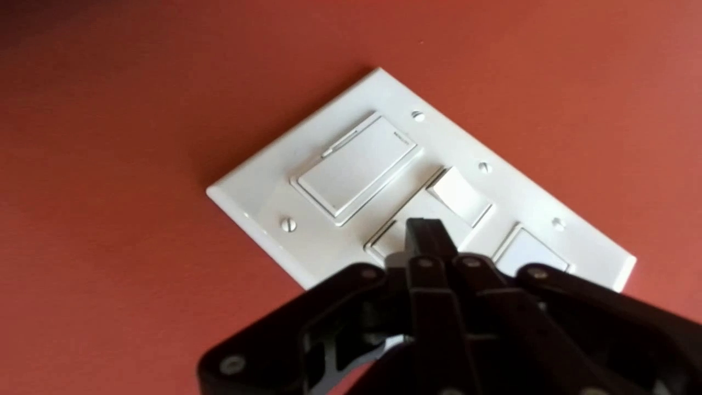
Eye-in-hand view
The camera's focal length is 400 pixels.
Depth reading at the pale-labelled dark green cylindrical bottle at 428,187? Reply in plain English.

No pale-labelled dark green cylindrical bottle in view, so I can't say.

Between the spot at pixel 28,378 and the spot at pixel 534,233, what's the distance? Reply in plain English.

roughly 22.0 centimetres

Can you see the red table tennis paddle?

No

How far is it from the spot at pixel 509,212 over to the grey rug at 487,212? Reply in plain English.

I don't see any grey rug in this image.

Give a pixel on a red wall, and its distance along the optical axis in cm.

109,274, 17.5 centimetres

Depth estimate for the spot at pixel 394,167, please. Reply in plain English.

19.4 centimetres, roughly.

